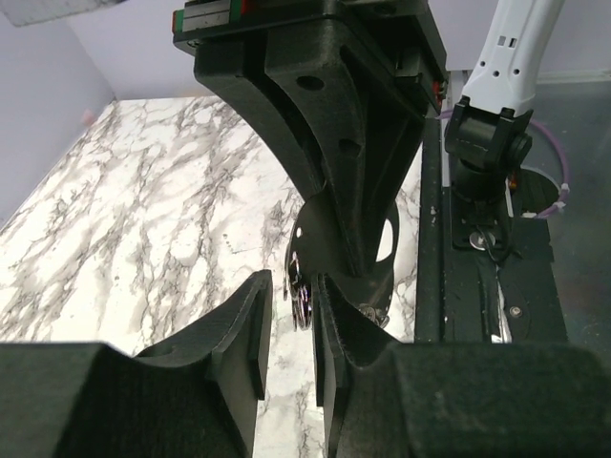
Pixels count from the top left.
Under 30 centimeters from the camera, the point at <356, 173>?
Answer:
Yes.
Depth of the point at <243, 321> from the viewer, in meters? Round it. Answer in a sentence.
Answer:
The distance between the lens and the point at <243, 321> is 0.09 meters.
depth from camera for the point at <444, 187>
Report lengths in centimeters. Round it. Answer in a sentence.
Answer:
The point at <444, 187> is at a depth of 54 centimeters.
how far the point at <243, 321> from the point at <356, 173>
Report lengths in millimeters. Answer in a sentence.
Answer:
The straight-line distance between the point at <243, 321> and the point at <356, 173> is 74 millimeters.
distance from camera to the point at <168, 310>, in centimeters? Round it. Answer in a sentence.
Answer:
Seen from the camera, the point at <168, 310> lies at a depth of 49 centimeters.
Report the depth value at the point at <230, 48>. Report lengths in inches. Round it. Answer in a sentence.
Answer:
The z-distance from the camera to the point at <230, 48> is 4 inches.
